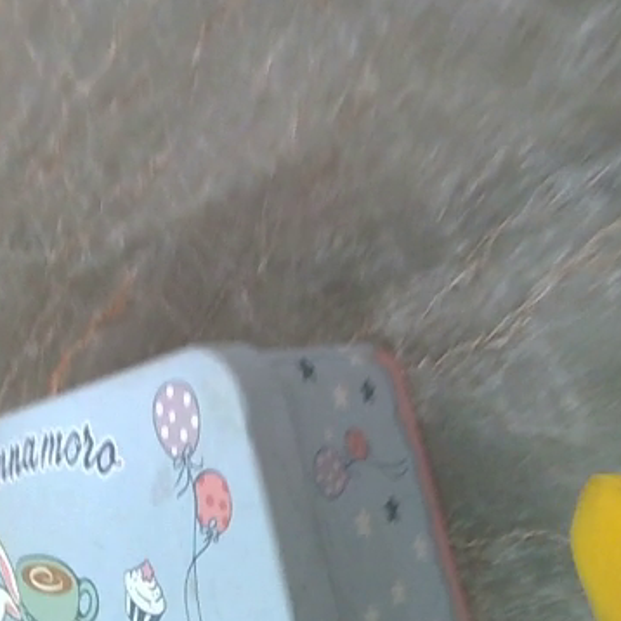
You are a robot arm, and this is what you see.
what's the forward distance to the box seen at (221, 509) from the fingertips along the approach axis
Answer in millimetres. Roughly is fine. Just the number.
36
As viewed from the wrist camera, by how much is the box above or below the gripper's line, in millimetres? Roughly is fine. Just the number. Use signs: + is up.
-39
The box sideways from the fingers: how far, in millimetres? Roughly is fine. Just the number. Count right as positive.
-3
